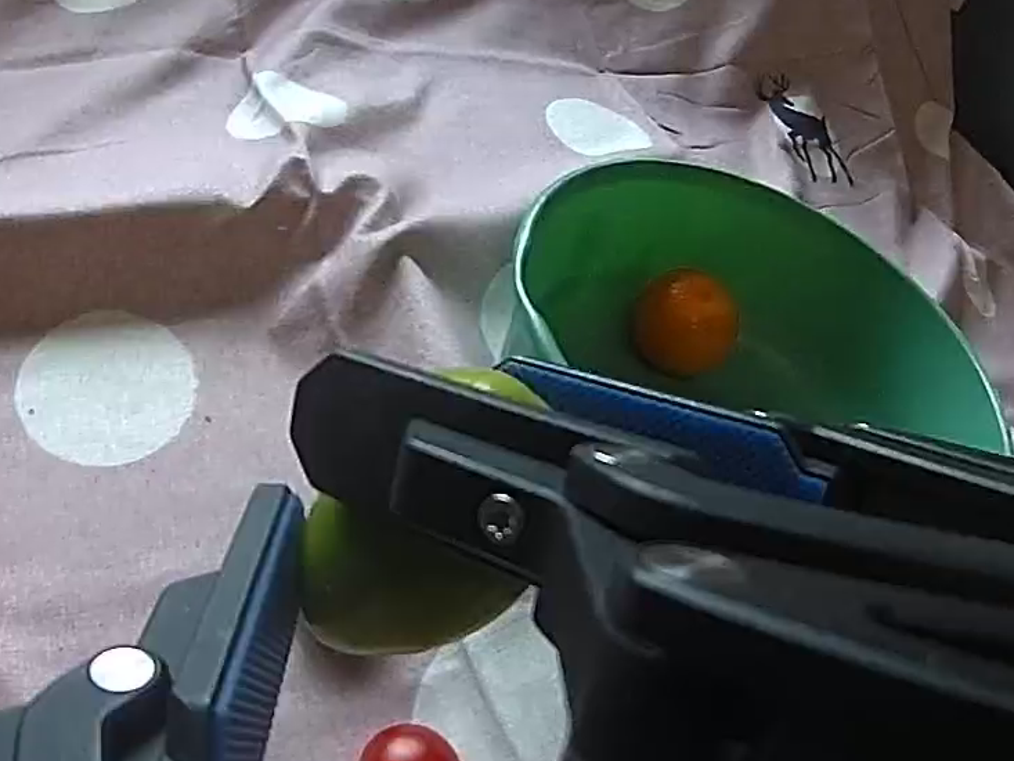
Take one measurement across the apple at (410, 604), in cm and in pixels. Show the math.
Actual size: about 2.4 cm
Opposite edges: (303, 558), (470, 631)
Size in pixels = sqrt((470 - 303)^2 + (631 - 558)^2) = 182 px
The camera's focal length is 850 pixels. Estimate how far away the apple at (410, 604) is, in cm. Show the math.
Distance = focal length * actual size / size in pixels = 850 * 2.4 / 182 = 11.2 cm
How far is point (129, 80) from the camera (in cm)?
41.6
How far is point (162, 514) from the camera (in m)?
0.258
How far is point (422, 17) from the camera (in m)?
0.532
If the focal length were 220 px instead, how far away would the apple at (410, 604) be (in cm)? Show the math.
Distance = focal length * actual size / size in pixels = 220 * 2.4 / 182 = 2.9 cm
